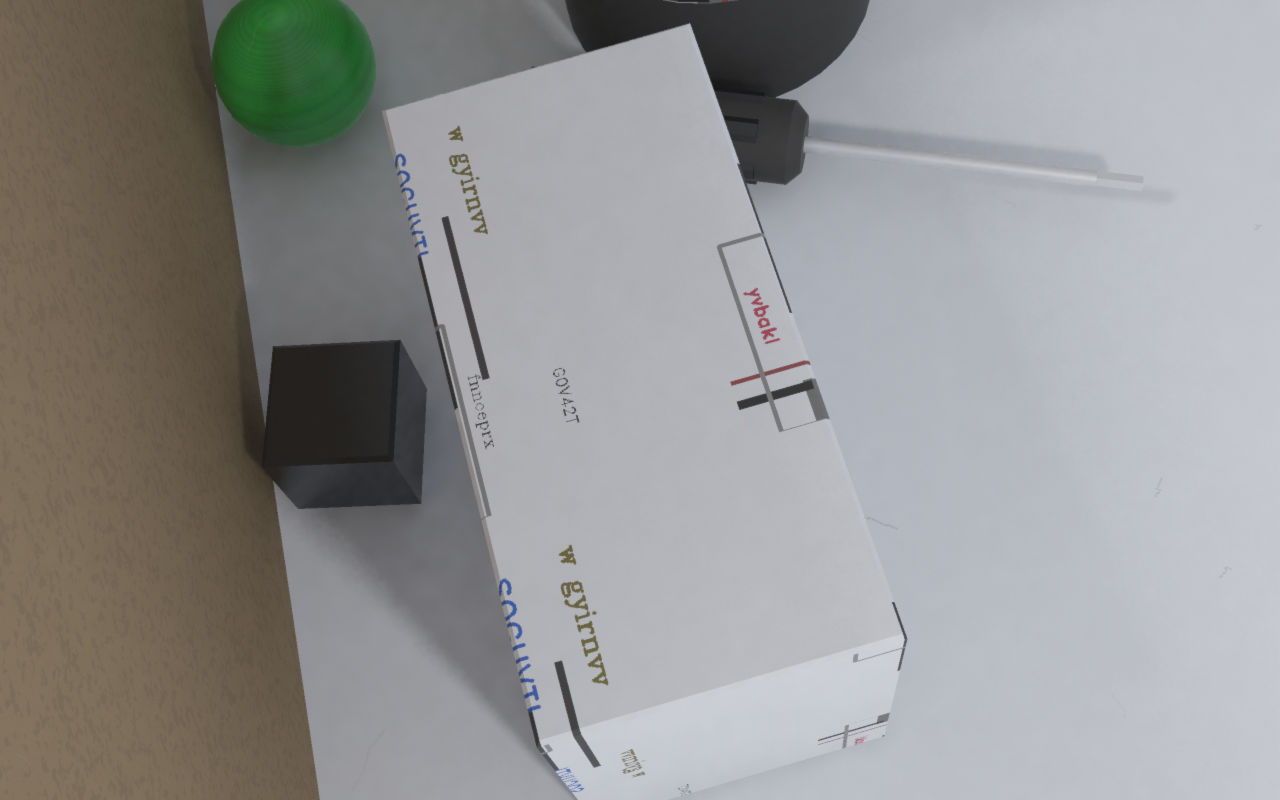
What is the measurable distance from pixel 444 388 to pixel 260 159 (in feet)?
0.26

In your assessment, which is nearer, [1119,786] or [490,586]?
[1119,786]

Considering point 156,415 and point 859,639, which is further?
point 156,415

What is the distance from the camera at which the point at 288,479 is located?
0.32m

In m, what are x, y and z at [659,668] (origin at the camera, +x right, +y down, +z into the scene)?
(0.003, 0.042, 0.242)

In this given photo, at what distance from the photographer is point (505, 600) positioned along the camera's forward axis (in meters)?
0.25

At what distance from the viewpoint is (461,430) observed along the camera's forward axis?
10.32 inches

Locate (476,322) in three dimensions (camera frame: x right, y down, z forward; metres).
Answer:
(-0.028, -0.013, 0.269)

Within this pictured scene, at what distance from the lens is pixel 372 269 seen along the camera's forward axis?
1.193 feet

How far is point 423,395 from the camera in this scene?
13.59 inches

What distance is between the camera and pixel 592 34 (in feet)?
1.21

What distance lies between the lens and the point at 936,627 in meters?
0.32

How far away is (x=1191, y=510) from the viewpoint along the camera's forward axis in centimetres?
32.2

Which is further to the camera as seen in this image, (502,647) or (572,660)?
(502,647)

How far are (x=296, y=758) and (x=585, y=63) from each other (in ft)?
0.48

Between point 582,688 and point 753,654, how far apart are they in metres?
0.03

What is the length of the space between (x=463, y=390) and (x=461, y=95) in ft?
0.20
